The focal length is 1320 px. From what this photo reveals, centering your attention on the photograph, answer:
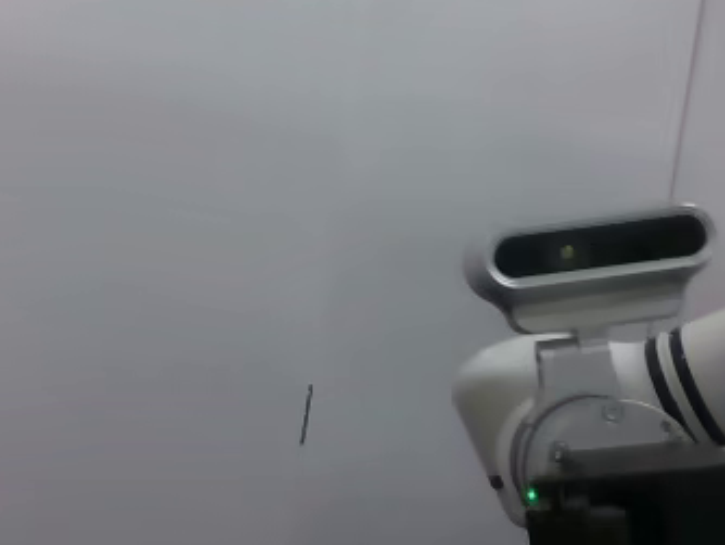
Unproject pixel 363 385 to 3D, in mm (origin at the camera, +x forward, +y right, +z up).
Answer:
(973, 0, -82)

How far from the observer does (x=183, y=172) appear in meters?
0.921

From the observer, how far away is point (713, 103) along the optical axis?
1.082m

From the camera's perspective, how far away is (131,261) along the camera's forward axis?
921 mm

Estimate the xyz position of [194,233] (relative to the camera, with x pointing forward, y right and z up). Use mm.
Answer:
(926, -118, 27)

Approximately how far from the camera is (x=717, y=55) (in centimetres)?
108.1

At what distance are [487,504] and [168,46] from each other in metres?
0.409

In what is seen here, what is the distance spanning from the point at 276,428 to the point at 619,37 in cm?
41.6

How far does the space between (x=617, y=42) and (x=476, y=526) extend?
1.291ft

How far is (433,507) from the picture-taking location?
990 millimetres

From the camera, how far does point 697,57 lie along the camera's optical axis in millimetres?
1082

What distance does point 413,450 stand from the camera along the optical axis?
983 millimetres

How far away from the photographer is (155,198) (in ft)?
3.019

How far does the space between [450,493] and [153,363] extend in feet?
0.788

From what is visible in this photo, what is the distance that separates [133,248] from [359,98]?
7.59 inches

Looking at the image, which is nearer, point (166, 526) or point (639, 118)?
point (166, 526)

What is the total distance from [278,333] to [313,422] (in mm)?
76

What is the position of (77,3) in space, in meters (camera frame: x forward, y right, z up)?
(0.903, -0.199, 0.188)

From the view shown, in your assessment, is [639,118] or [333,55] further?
[639,118]

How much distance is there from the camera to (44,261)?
913 millimetres
